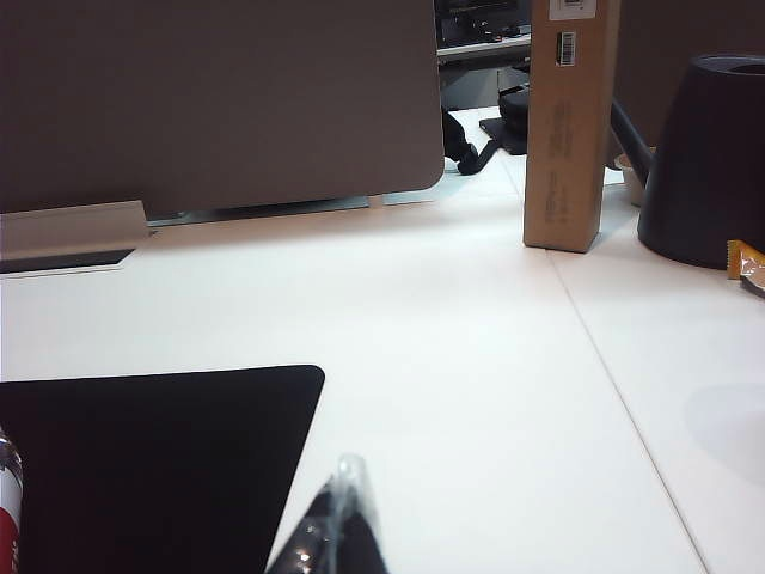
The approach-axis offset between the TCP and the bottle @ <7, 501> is 125 millimeters.
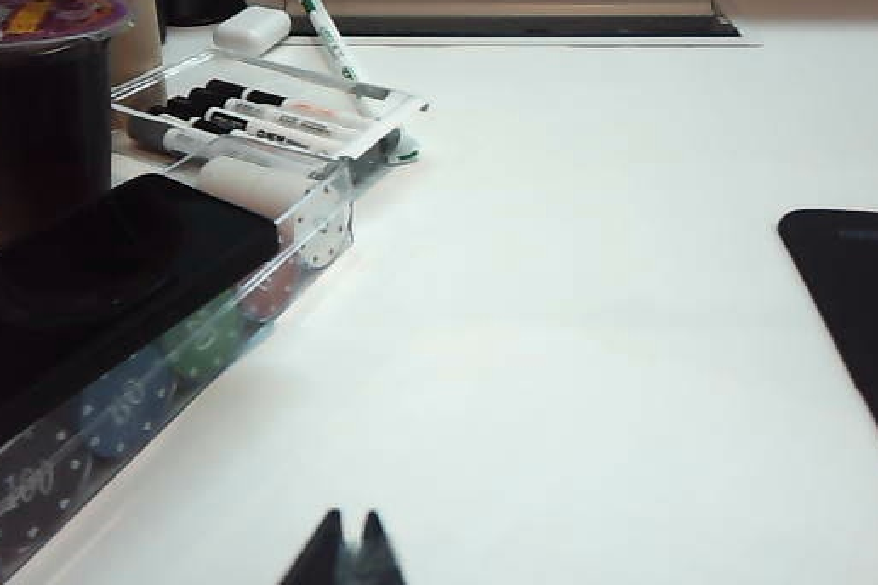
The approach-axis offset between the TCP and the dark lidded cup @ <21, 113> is 213 millimeters.
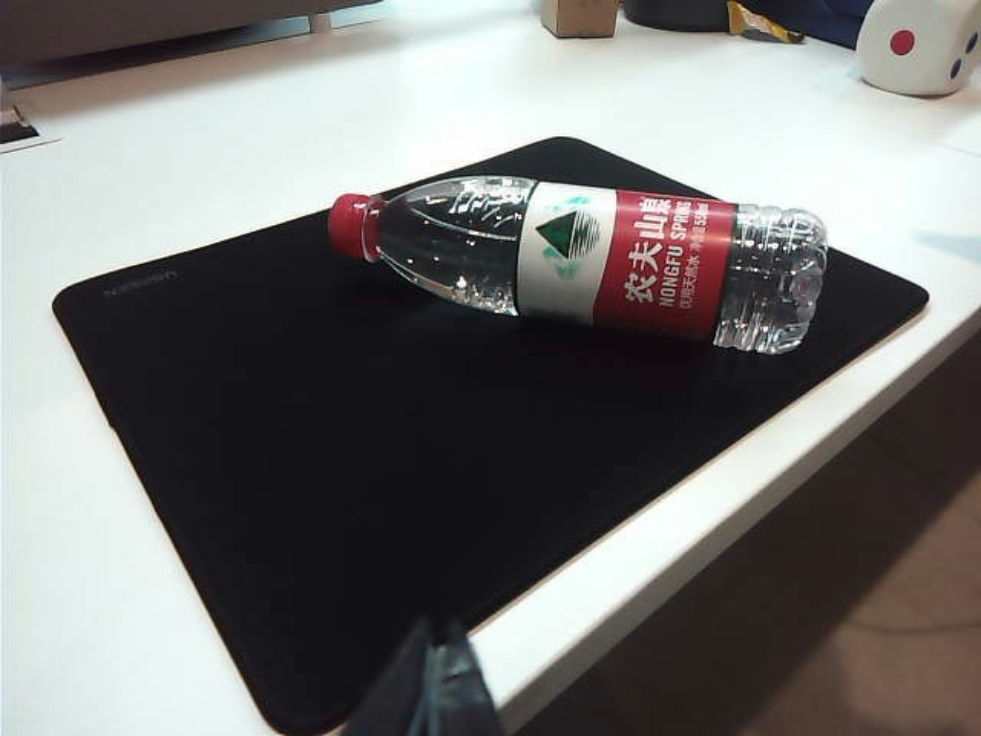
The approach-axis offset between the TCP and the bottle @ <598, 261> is 215 millimeters.
